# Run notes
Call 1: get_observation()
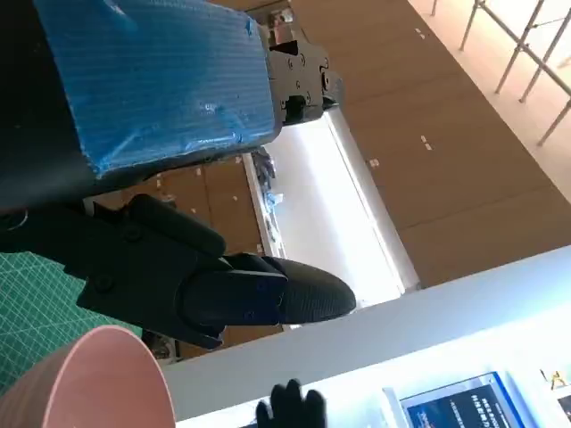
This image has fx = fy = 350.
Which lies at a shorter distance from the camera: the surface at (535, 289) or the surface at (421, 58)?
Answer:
The surface at (535, 289).
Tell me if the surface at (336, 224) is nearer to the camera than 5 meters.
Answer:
Yes.
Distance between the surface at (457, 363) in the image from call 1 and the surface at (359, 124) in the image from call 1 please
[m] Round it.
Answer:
Roughly 1.6 meters.
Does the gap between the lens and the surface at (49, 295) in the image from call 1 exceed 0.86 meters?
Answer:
No.
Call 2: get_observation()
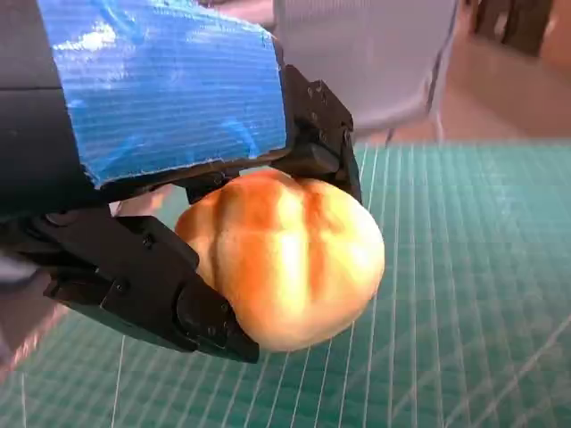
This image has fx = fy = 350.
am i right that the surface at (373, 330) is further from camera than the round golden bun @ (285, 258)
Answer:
Yes.
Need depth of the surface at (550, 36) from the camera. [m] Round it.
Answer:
Roughly 1.8 meters.
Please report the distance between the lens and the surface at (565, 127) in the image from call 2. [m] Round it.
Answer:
Roughly 1.4 meters.
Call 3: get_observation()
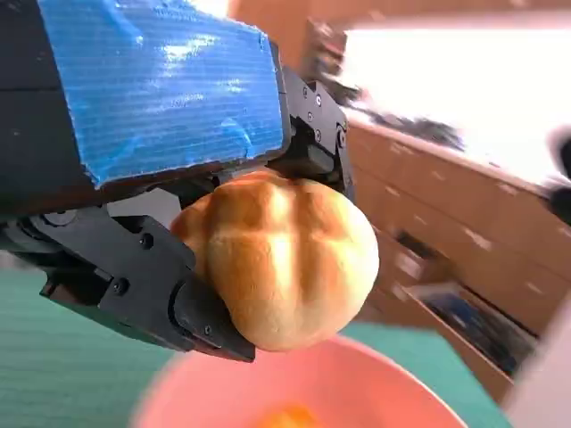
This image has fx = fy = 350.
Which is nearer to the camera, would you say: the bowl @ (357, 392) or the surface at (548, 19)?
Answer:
The bowl @ (357, 392).
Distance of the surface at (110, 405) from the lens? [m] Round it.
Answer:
Roughly 0.3 meters.
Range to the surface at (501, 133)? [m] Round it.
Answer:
Roughly 1.7 meters.
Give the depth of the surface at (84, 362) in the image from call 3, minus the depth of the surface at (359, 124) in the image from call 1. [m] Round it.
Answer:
-2.0 meters.
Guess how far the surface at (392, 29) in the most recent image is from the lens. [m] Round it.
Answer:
Roughly 2.3 meters.
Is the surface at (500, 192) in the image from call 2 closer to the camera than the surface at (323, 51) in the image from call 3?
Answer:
Yes.
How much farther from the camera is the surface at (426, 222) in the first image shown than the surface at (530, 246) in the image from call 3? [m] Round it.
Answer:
0.5 meters.
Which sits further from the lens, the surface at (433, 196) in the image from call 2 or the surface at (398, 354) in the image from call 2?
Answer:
The surface at (433, 196) in the image from call 2.
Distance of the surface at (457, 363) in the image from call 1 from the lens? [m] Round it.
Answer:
Roughly 1.0 meters.
